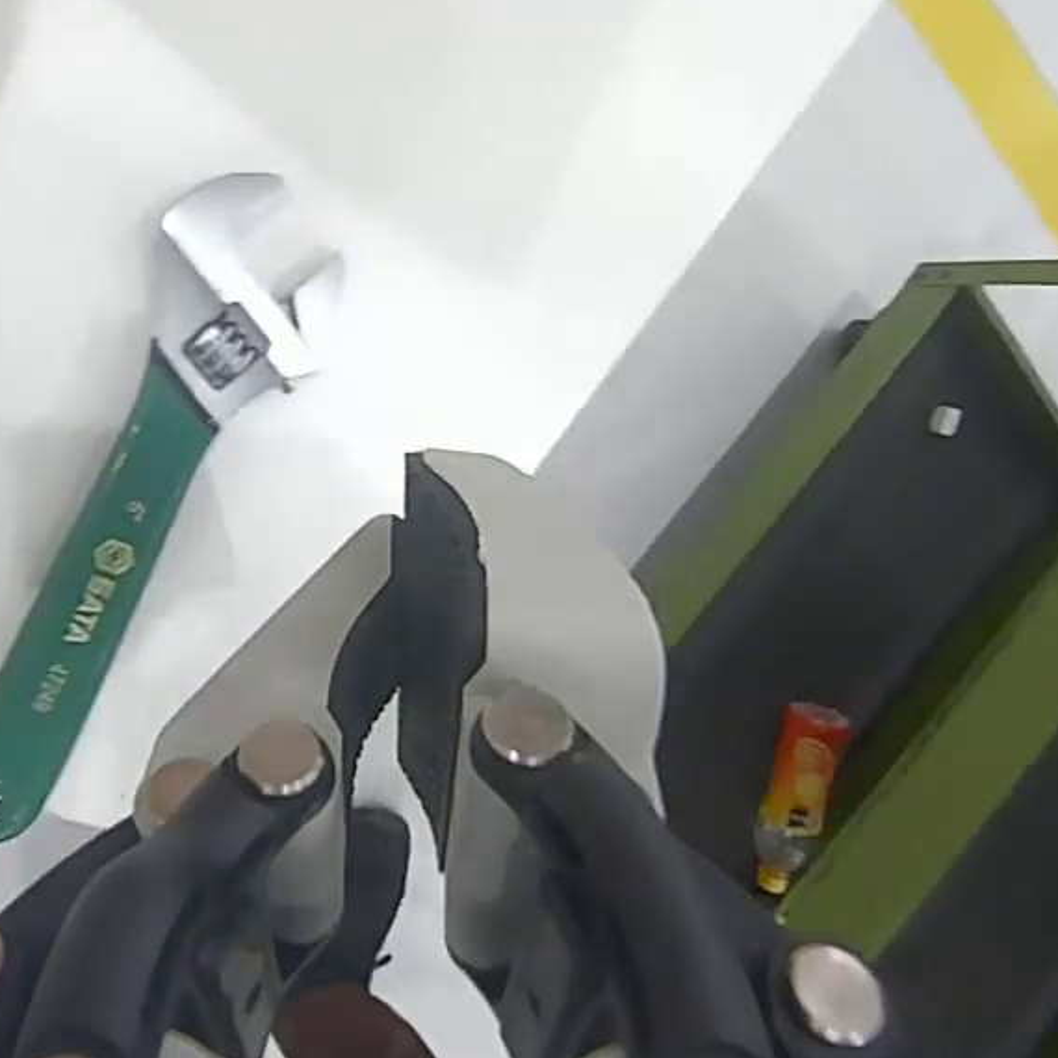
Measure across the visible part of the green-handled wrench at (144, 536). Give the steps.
Real size ≈ 14.5 cm
Endpoints: (40, 812), (281, 179)
Size in pixels = sqrt((281 - 40)^2 + (812 - 179)^2) = 677 px
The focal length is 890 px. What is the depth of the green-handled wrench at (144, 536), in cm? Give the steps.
Distance = focal length * real size / size in pixels = 890 * 14.5 / 677 = 19.1 cm
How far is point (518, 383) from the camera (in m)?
0.209
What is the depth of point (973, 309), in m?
0.820
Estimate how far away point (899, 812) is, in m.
0.560
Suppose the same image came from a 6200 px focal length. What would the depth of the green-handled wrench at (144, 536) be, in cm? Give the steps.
Distance = focal length * real size / size in pixels = 6200 * 14.5 / 677 = 132.8 cm
